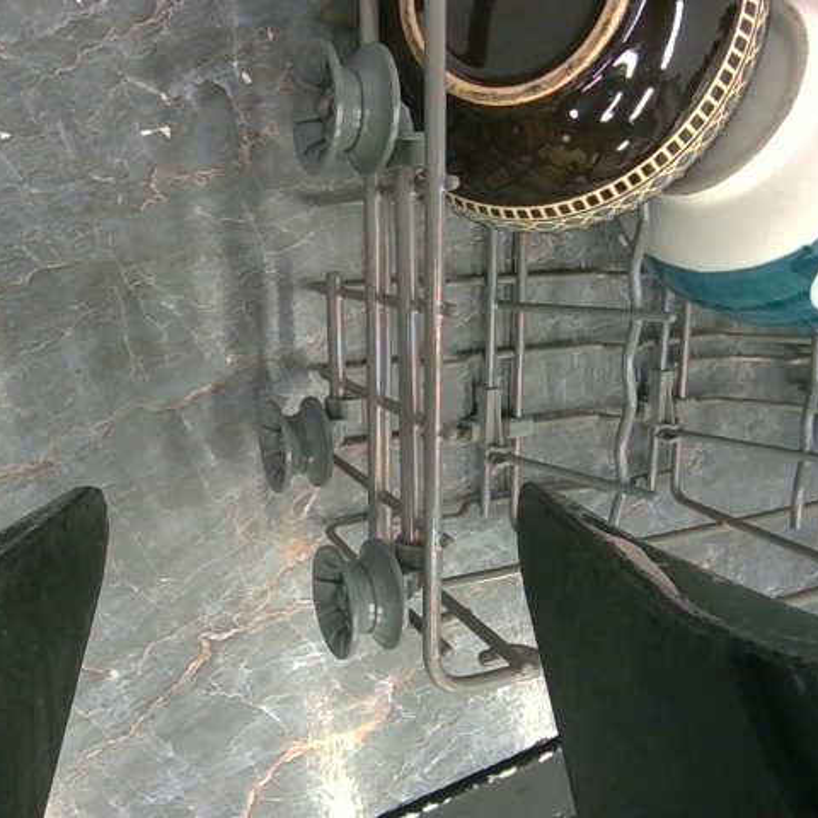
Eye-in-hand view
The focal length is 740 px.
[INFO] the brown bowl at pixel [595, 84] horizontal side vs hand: right
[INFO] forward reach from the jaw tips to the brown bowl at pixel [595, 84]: 82 mm
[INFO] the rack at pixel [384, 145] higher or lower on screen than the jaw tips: higher
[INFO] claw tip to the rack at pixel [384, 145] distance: 83 mm
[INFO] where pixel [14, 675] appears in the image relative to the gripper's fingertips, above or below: below
